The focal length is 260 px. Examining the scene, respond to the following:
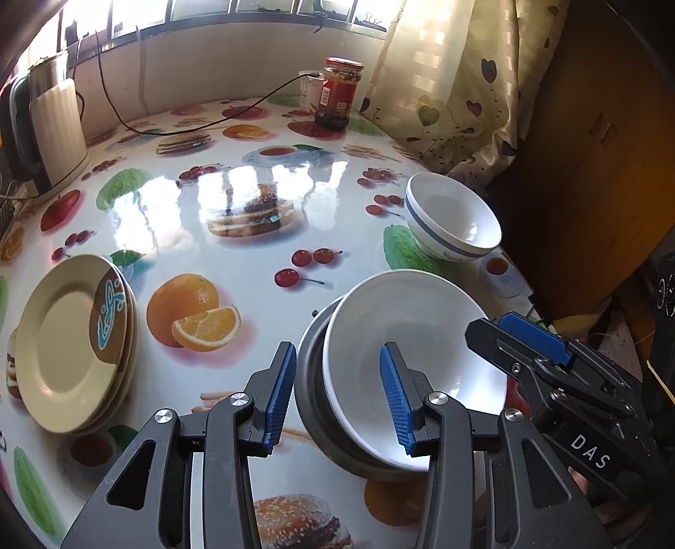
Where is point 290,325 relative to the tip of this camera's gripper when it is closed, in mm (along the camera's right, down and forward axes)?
(-34, -3, 63)

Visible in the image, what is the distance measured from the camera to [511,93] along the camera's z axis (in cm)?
34.0

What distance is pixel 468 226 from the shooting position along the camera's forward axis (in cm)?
26.3

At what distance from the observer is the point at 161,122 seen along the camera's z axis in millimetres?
354

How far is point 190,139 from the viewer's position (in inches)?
12.68

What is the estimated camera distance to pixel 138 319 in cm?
14.8

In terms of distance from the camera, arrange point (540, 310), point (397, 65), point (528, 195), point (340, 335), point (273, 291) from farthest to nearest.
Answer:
point (528, 195)
point (397, 65)
point (540, 310)
point (273, 291)
point (340, 335)

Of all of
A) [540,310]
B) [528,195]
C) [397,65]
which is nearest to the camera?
[540,310]

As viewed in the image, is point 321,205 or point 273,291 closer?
point 273,291

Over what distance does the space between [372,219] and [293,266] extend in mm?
113

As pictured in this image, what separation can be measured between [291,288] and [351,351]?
9.8 cm

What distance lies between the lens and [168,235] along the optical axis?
21.3cm

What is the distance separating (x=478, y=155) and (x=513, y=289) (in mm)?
425

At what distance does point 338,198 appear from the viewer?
11.49 inches

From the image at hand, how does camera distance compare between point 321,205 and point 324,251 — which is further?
point 321,205

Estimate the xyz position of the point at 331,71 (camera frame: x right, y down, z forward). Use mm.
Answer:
(-6, -350, 324)

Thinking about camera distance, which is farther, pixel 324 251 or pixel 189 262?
pixel 324 251

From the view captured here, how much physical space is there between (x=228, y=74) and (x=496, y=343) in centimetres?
65.6

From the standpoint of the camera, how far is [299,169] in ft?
1.02

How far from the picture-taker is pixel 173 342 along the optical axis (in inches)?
6.40

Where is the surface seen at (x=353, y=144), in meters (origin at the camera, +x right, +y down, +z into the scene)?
(0.030, -0.232, 0.389)

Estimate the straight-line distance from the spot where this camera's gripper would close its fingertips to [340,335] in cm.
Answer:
1.0

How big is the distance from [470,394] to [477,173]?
57.4cm

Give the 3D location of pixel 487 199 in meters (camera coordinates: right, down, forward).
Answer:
(0.622, -0.342, 0.888)

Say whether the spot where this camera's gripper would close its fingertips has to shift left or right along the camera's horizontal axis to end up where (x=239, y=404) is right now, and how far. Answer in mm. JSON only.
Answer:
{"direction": "left", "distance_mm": 30}

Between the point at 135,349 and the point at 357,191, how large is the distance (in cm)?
28.9

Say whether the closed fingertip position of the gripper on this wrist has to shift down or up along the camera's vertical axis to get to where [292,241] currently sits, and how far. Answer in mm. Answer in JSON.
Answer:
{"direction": "up", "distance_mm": 74}
